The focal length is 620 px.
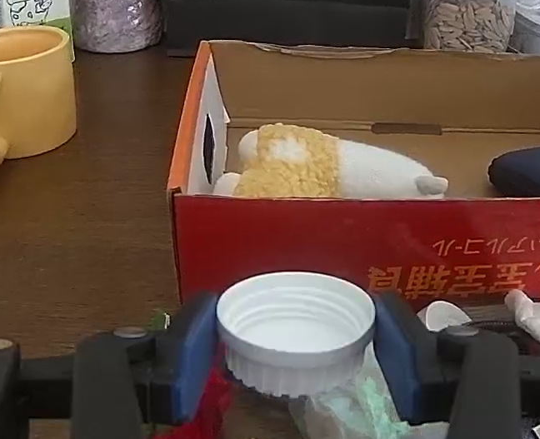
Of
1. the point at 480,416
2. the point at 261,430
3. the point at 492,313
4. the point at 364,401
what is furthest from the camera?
the point at 492,313

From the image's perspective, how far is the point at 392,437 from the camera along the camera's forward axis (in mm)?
195

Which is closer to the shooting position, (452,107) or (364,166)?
(364,166)

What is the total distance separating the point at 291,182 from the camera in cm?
31.4

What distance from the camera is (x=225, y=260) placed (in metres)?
0.280

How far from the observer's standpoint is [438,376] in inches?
3.83

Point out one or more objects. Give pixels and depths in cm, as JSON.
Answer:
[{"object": "white screw cap", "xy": [292, 311], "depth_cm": 13.4}, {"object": "box", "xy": [468, 253], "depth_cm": 28.3}, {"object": "yellow mug", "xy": [15, 104], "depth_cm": 41.1}]

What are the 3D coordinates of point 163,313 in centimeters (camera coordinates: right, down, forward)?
(-5.2, 4.7, 30.3)

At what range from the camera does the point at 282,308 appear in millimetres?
135

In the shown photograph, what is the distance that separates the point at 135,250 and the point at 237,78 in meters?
0.179

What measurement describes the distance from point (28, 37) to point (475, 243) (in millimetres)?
383

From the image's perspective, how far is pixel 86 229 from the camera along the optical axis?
36.6 cm

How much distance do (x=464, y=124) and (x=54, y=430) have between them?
39.5 centimetres

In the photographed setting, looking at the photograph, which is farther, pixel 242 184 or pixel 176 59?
pixel 176 59

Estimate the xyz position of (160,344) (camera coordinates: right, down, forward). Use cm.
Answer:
(-1.9, 2.2, 10.6)

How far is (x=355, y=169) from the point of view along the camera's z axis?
340 mm

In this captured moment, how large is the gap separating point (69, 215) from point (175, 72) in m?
0.264

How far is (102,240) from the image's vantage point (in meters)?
0.358
